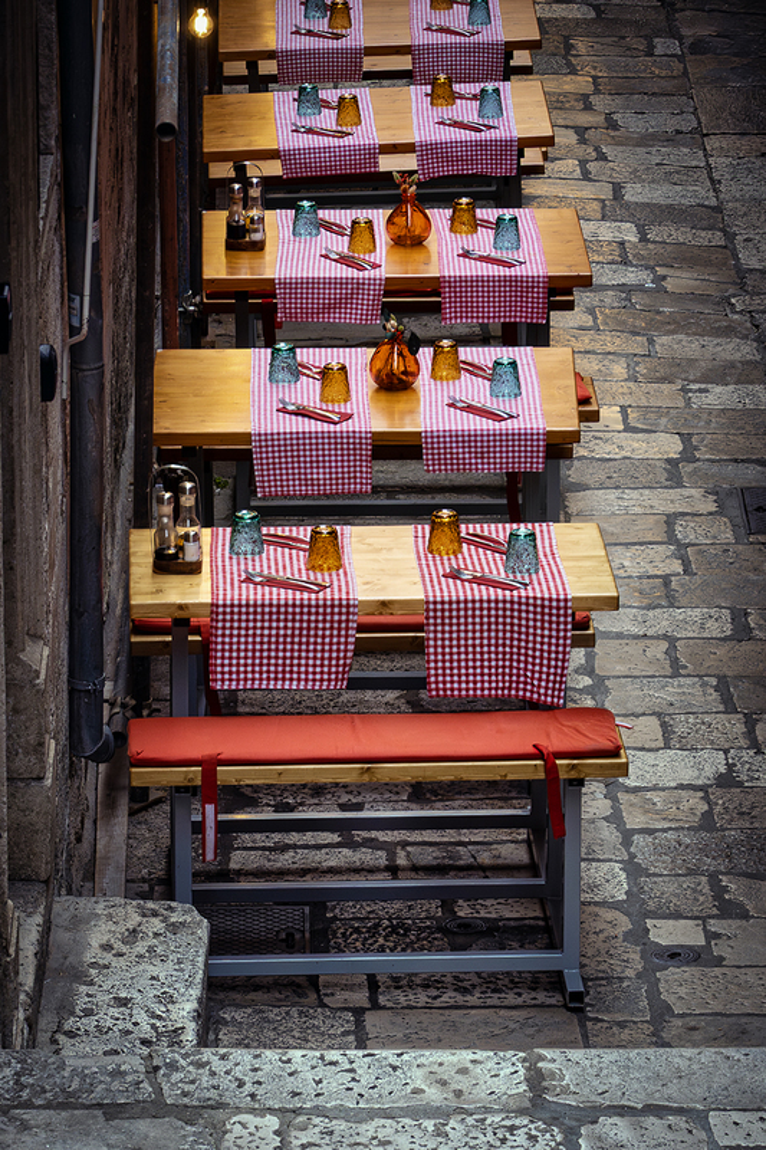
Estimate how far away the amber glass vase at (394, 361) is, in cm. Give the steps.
Opposite edges: (398, 325), (398, 390)
Real size ≈ 17.7 cm
Apparent size = 390 - 325 = 65 px
Focal length ≈ 4290 px
Distance = focal length · real size / apparent size = 4290 · 17.7 / 65 = 1168.2 cm
